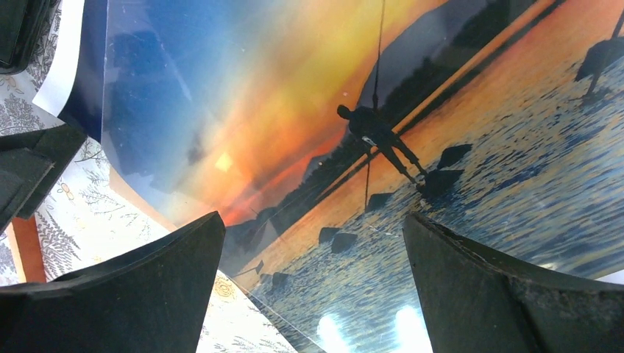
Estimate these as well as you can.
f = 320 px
depth from camera for pixel (x=249, y=169)
Roughly is fine. Tell me briefly. -> Pixel (x=249, y=169) sits about 18 cm away.
Would you say pixel (x=227, y=151) or pixel (x=433, y=232) is farther from the camera? Tell me briefly. -> The more distant is pixel (x=227, y=151).
How far does the camera sit from pixel (x=595, y=137)? Roughly is fine. Tell me briefly. -> Its depth is about 11 cm.
What's the depth of pixel (x=536, y=198) in this frame? Roughly is fine. Tell me briefly. -> Depth: 13 cm.
Say the depth of pixel (x=474, y=35). Roughly is fine. Tell me briefly. -> I'd say 11 cm.
